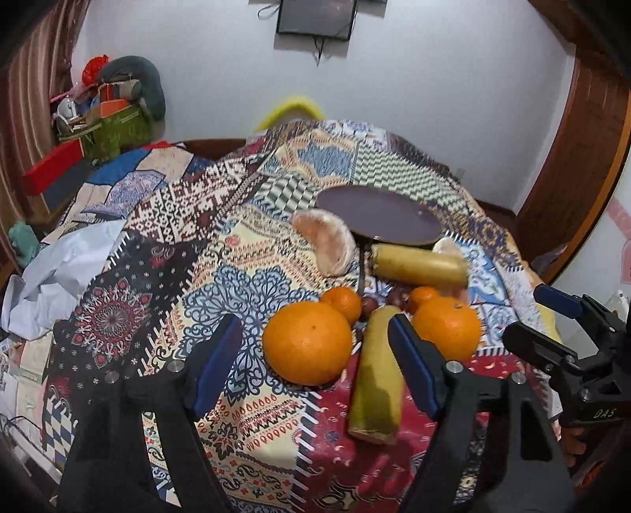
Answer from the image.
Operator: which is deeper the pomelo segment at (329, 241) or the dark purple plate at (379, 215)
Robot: dark purple plate
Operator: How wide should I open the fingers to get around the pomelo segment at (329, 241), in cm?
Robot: 4.6
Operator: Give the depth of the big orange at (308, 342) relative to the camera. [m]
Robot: 0.145
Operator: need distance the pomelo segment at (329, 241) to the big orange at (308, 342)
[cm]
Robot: 13.8
